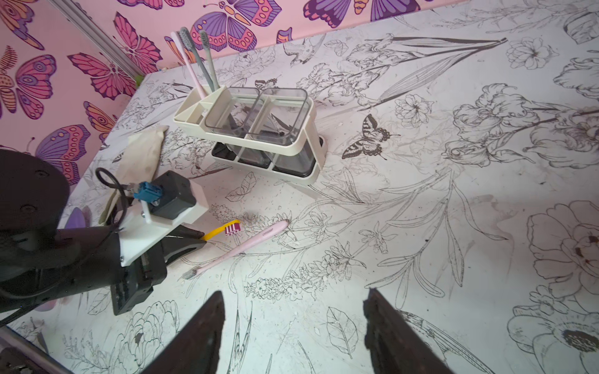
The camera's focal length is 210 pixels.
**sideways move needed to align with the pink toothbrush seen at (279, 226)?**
About 24 millimeters left, I think.

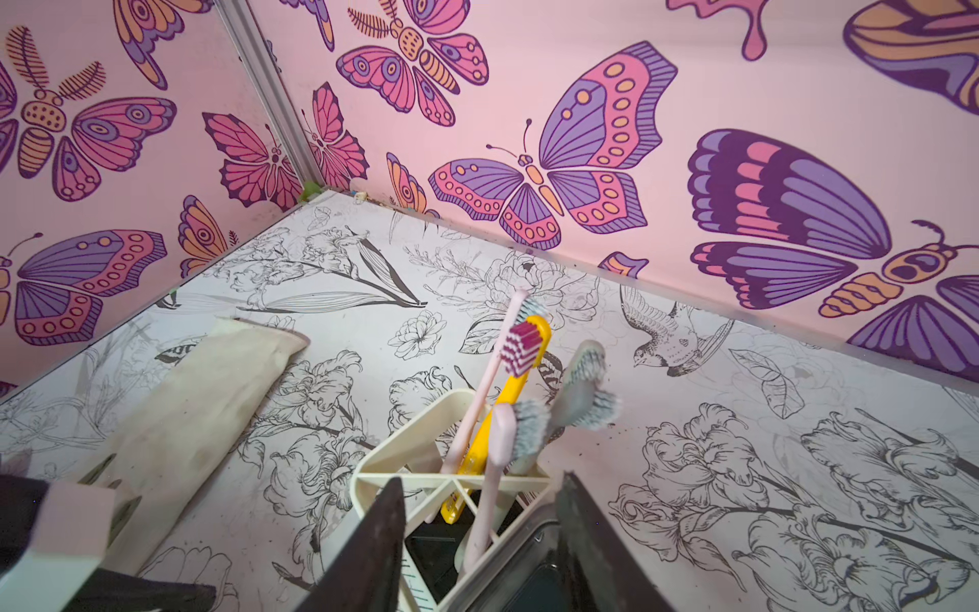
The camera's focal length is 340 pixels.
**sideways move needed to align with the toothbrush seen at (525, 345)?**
About 16 millimeters right, I think.

